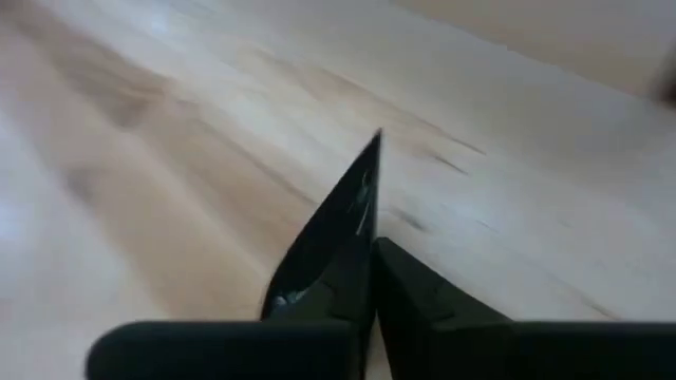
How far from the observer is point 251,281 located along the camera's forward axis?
136 millimetres

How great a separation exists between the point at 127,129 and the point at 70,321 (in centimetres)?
9.7

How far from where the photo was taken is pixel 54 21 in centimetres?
23.4

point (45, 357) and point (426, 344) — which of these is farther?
point (45, 357)

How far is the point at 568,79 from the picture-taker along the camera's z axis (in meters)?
0.123

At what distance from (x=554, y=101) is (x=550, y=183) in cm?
3.1

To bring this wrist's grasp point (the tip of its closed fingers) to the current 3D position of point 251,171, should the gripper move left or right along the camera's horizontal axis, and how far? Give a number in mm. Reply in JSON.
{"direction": "left", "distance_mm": 49}

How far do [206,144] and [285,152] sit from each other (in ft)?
0.141

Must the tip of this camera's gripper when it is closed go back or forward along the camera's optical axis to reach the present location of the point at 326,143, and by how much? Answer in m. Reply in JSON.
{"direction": "forward", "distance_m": 0.035}

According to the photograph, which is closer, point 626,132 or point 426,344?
point 426,344

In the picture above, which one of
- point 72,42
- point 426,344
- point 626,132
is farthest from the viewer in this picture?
point 72,42

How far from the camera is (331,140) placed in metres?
0.144

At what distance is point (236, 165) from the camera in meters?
0.154

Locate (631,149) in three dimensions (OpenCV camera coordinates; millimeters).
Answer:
(95, -14, 111)

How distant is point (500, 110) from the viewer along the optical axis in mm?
127

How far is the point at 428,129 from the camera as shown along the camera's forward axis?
0.133 m

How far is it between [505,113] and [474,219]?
0.042 m

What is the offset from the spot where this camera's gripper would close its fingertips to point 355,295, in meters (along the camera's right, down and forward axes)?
(-0.007, 0.002, -0.041)

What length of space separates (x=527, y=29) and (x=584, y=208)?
73 millimetres

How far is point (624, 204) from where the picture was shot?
107 mm

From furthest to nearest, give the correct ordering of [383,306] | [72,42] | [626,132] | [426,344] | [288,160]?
[72,42], [288,160], [626,132], [383,306], [426,344]

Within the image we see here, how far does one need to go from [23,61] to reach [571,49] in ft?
1.048

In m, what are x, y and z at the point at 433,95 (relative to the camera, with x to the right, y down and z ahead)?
(0.038, -0.038, 0.137)

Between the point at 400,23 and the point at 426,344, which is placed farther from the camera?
the point at 400,23

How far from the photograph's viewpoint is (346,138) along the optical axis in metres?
0.142

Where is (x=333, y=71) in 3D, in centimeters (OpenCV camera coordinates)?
(-0.2, -5.4, 15.4)

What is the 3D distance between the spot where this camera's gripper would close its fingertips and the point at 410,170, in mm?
38
